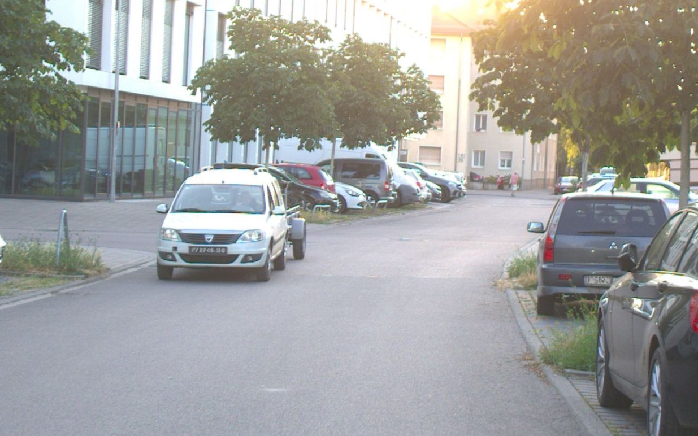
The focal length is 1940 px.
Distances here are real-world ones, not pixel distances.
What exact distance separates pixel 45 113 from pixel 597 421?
1718 cm

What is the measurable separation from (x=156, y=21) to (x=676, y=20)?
148 feet

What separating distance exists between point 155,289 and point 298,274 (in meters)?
4.12

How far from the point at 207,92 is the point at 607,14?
5152 centimetres

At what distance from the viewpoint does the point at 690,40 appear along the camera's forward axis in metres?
16.1

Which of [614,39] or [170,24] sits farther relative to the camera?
[170,24]

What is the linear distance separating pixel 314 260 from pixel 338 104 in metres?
19.0

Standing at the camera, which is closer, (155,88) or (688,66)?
(688,66)

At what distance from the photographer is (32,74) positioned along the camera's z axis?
2888cm

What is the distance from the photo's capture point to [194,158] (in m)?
66.9

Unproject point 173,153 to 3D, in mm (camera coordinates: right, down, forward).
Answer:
(-6645, -2441, 73329)

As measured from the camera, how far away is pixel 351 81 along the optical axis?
54888mm

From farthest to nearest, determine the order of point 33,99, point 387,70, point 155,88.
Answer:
point 387,70 → point 155,88 → point 33,99

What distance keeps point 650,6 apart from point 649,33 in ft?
0.73

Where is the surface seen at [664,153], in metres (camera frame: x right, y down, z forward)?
(2.83, -0.57, 17.40)

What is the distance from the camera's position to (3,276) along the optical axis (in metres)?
27.8

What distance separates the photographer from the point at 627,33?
597 inches

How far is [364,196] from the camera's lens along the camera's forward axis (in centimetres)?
6203

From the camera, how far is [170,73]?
62.7 m

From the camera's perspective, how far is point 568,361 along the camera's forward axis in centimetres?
1623

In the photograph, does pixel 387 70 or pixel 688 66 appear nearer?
pixel 688 66

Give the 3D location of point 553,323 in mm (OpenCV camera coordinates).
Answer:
(2294, 1176, 21766)

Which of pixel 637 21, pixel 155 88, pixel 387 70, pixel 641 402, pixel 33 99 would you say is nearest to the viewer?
pixel 641 402
